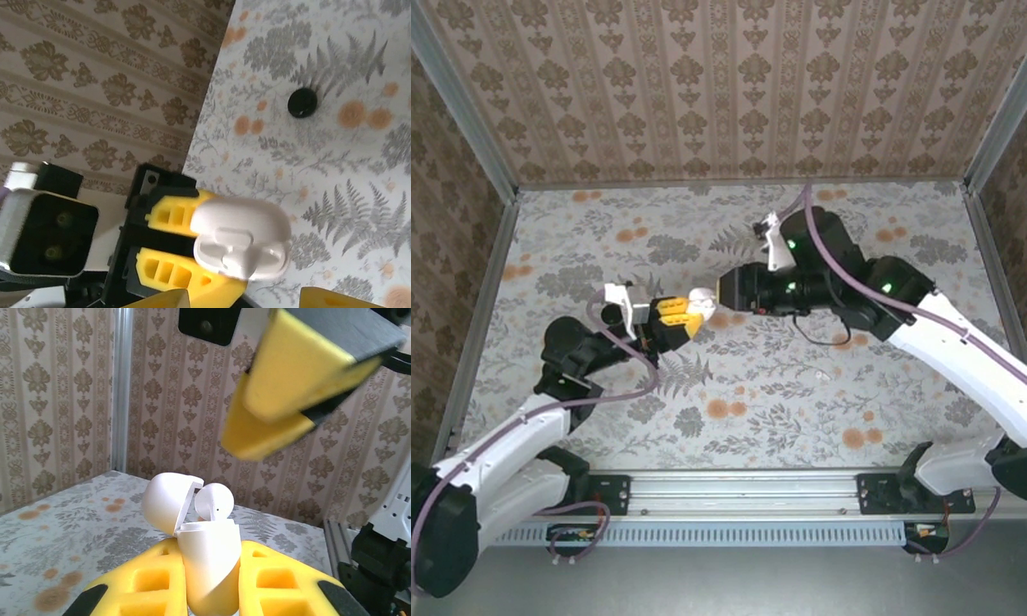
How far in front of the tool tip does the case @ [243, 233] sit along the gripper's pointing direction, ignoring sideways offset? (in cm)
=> Around 3.6cm to go.
